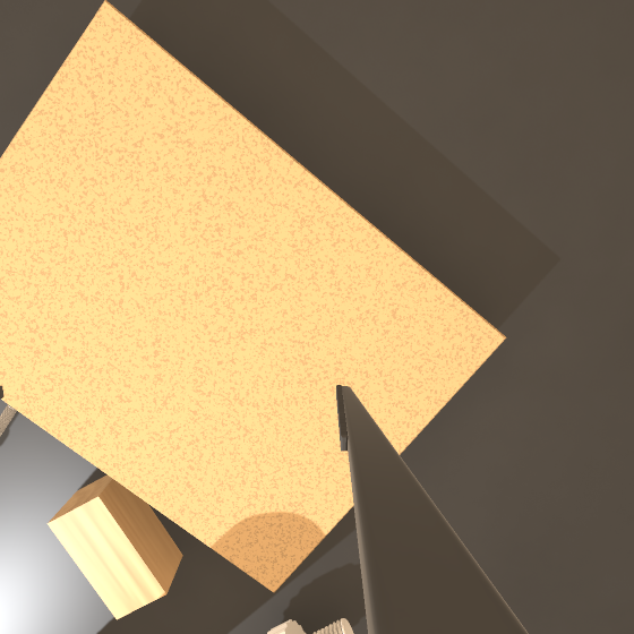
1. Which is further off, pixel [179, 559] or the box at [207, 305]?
pixel [179, 559]
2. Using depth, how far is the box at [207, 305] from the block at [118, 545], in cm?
13.6 cm
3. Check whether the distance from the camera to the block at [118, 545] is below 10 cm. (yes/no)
no
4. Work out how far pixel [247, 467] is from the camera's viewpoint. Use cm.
24.9 cm
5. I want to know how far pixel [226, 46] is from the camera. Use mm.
240 mm
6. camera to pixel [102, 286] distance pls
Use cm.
23.3 cm
